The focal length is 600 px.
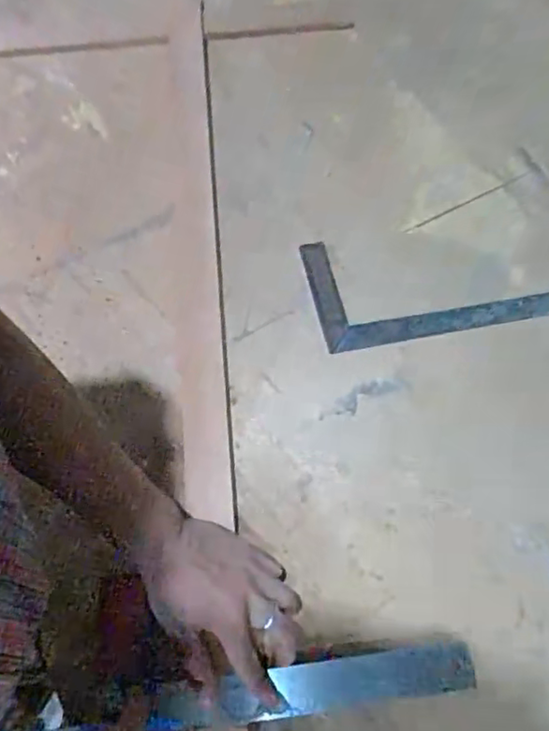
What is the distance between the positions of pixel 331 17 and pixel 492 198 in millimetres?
327

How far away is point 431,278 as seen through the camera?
0.693 meters

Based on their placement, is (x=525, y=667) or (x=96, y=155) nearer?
(x=525, y=667)

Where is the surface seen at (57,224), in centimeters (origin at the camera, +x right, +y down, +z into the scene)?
(-24.0, -15.7, 65.5)

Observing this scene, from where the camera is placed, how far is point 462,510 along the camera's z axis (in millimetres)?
570

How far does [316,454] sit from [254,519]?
0.086 metres

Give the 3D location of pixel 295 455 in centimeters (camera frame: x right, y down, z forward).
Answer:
(2.0, 8.6, 58.2)

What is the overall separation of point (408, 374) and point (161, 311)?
26.0 cm

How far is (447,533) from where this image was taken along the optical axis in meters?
0.560

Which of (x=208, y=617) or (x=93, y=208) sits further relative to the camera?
(x=93, y=208)

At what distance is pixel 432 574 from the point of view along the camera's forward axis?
1.776 feet

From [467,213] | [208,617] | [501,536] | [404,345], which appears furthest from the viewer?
[467,213]

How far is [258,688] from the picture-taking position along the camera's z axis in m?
0.482

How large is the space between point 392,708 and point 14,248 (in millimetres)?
574

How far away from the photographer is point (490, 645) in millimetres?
514

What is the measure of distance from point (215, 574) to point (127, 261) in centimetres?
33.7

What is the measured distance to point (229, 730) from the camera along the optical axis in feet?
1.549

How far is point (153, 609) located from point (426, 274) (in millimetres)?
458

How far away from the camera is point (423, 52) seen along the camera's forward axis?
88.0 centimetres

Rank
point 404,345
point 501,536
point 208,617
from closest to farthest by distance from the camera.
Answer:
point 208,617
point 501,536
point 404,345

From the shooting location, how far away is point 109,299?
625mm

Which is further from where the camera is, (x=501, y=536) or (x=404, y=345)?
(x=404, y=345)

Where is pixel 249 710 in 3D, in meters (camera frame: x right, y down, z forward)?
(-0.020, 0.275, 0.478)
